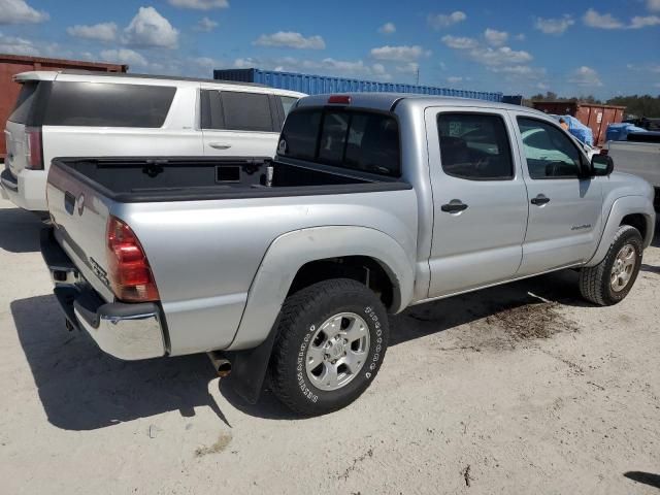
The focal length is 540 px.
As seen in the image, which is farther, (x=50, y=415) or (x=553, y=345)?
(x=553, y=345)

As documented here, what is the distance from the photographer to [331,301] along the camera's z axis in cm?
295

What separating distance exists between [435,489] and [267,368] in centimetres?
105

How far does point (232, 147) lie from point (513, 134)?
3.83 m

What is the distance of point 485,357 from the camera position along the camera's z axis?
4.07 m

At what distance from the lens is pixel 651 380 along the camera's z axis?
3836mm

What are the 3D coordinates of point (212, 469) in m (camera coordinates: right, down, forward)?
(-0.58, 1.11, 2.71)

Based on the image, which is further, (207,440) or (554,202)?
(554,202)

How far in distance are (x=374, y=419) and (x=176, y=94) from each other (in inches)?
185

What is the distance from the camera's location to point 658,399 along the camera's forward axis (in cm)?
357

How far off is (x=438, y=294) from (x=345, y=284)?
89 centimetres

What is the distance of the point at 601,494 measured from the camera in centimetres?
269

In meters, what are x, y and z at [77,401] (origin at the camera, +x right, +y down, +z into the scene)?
(-1.50, 0.92, 3.22)

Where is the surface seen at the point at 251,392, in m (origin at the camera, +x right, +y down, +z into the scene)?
(-0.42, 0.77, 2.90)

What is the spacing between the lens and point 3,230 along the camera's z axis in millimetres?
6922

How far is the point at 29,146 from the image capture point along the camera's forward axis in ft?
18.5

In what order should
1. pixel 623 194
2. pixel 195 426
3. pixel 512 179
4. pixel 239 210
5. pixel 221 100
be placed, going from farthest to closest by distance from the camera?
pixel 221 100
pixel 623 194
pixel 512 179
pixel 195 426
pixel 239 210

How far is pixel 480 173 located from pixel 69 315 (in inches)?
107

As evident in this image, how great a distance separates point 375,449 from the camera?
9.57 feet

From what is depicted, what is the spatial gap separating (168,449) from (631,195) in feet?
14.5

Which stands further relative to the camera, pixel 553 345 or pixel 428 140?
pixel 553 345

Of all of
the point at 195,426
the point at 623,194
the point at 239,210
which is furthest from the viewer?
the point at 623,194

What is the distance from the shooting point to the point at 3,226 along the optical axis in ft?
23.4
